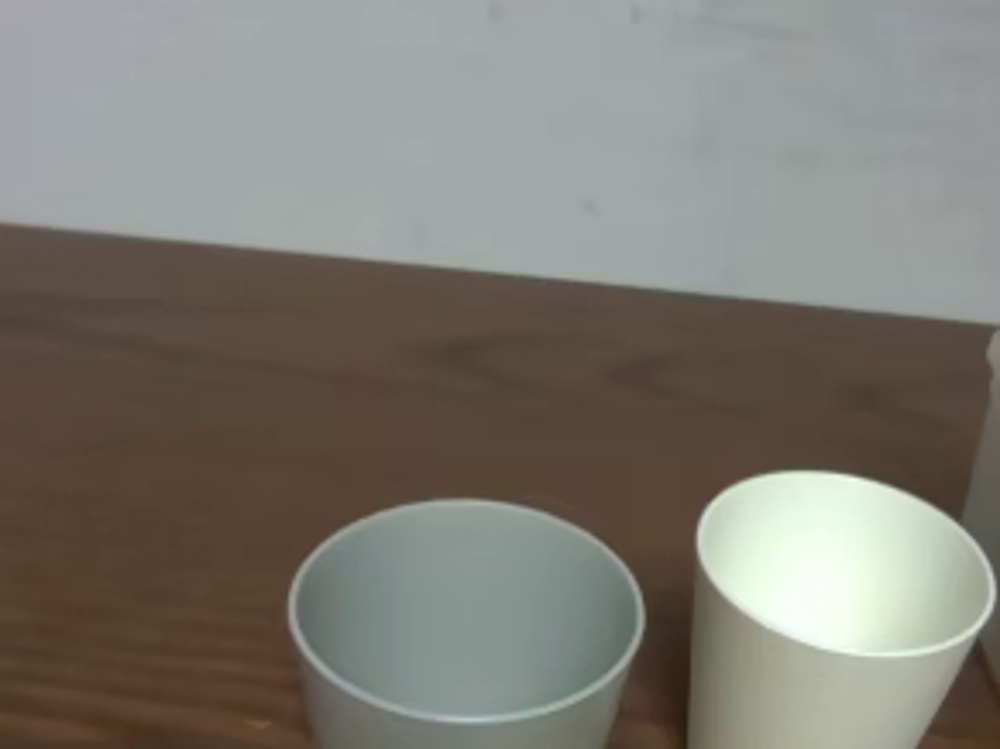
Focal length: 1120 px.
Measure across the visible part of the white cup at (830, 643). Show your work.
Actual size ≈ 6.4 cm
Opposite edges: (697, 599), (951, 684)
Size in the image = √((951 − 697)² + (684 − 599)²) = 268 px
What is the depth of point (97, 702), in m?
0.318
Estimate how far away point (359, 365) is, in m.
0.499
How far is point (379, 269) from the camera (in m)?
0.585
